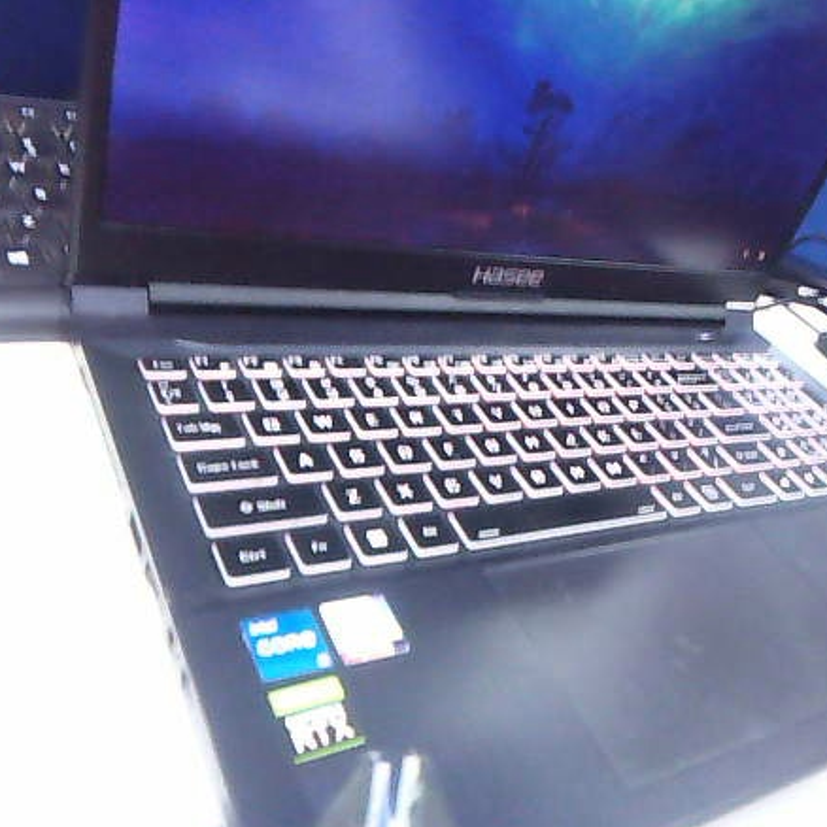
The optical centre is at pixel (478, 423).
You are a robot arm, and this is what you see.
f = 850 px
**The camera defines the axes x right, y down, z forward. What's the position of the stickers relative to it in millimetres?**
(-42, 59, 215)

